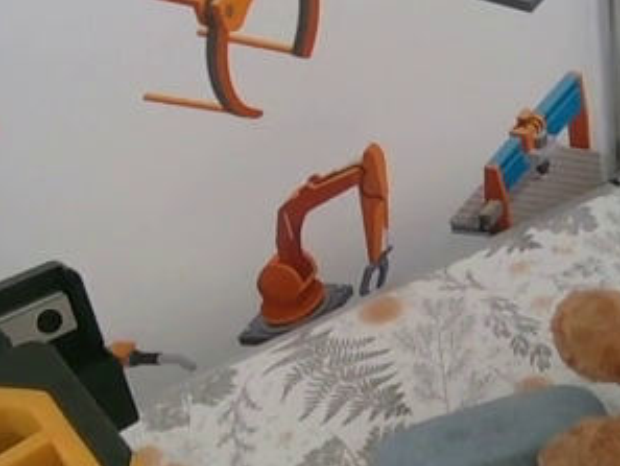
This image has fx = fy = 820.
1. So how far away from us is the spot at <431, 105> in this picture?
It's about 0.793 m away.
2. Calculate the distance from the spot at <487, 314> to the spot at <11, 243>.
Estimated: 0.403 m.
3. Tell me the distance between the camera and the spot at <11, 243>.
Somewhere near 0.697 m.
